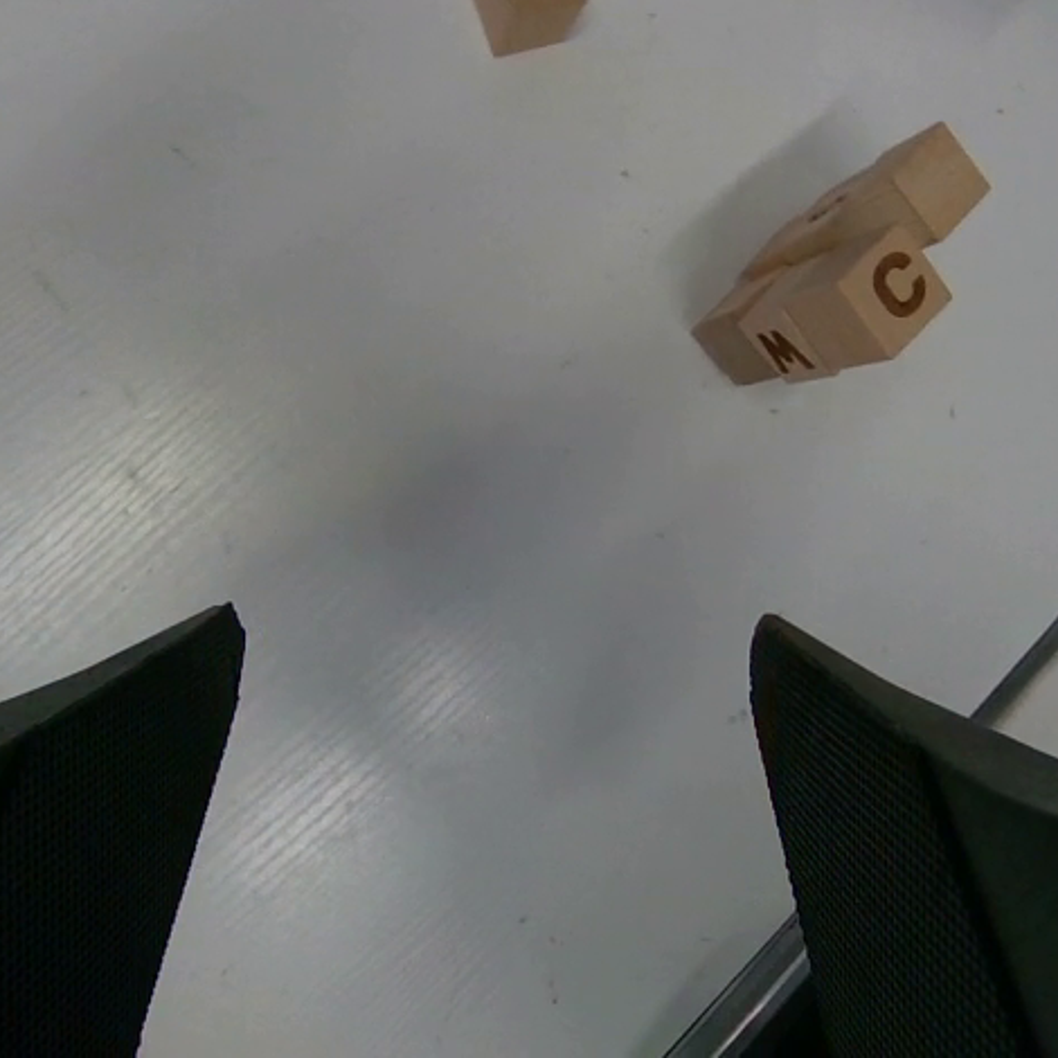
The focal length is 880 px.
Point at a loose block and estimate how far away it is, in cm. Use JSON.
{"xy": [530, 10], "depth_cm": 30.2}
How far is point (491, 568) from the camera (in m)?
0.336
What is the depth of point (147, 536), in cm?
30.3
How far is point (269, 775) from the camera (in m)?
0.317
